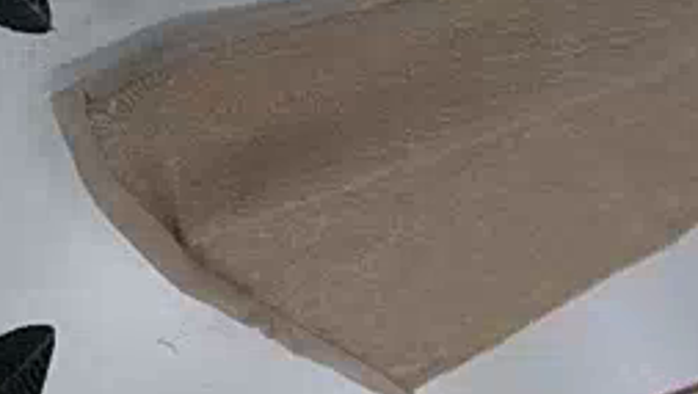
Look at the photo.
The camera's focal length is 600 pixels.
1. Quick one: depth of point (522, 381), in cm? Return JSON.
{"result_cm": 46.7}
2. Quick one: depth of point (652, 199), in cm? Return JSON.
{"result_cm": 36.0}
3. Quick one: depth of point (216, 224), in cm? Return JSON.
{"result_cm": 27.6}
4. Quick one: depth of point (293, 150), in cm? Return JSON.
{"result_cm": 26.7}
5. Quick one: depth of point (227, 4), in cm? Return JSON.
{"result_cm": 21.6}
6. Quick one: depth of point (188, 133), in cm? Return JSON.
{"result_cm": 24.6}
